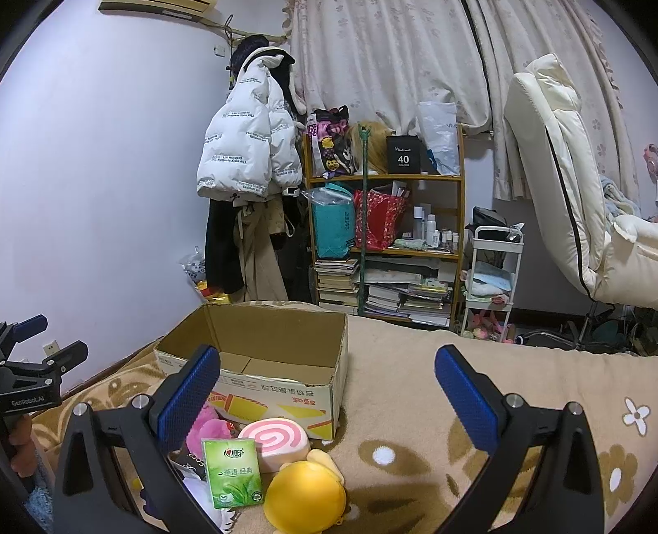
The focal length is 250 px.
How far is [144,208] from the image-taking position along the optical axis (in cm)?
97.7

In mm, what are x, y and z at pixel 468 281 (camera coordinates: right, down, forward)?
(544, 53, 887)

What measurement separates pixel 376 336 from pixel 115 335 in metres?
1.212

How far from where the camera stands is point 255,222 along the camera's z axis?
1.155m

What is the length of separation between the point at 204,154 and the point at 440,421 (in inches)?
41.70

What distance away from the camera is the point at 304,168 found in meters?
1.102

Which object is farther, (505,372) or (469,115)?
(469,115)

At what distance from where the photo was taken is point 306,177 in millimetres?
1111

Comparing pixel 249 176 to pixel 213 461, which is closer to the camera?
pixel 213 461

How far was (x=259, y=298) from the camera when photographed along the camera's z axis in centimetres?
128.7

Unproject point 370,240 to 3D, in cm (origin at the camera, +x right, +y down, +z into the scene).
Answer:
(18.2, -11.5, 109.9)

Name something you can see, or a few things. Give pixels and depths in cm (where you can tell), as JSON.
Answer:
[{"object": "wooden shelf", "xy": [411, 252], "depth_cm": 104.6}, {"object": "tilted cream mattress", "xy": [568, 184]}, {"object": "yellow plush", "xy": [304, 498]}, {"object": "empty cardboard box", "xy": [263, 362], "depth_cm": 41.4}, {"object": "pink swirl cushion", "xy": [273, 443], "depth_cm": 22.1}, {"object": "green tissue pack", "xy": [233, 473], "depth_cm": 16.5}]

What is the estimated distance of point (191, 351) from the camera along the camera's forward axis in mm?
351

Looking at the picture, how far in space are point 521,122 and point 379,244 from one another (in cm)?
83.2

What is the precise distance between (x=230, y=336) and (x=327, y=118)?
3.148 ft

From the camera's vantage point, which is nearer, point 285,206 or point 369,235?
point 369,235

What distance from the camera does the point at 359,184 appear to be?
108.8 centimetres

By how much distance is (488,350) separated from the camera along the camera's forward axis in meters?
0.406
